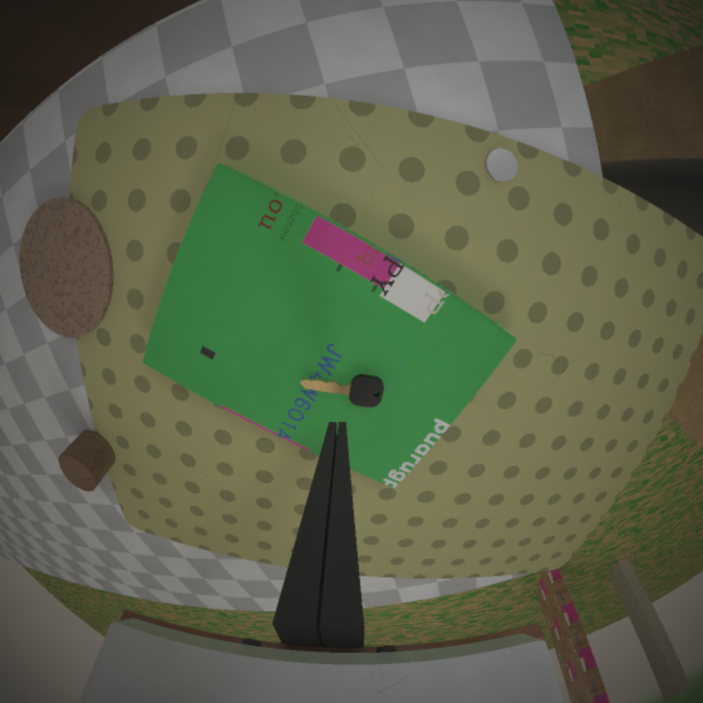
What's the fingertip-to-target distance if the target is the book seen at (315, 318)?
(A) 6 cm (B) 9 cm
A
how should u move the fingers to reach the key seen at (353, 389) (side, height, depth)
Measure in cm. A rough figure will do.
right: 1 cm; up: 2 cm; forward: 2 cm
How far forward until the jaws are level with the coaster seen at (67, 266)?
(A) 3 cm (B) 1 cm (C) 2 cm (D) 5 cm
A
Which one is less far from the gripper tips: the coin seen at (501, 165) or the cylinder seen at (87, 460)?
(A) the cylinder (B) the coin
B
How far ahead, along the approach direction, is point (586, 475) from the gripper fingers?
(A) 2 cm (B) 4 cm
B
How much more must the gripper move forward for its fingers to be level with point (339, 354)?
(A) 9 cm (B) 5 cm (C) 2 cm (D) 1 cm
C
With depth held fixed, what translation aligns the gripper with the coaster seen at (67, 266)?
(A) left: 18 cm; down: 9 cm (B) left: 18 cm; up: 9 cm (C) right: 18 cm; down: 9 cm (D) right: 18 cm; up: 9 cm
B
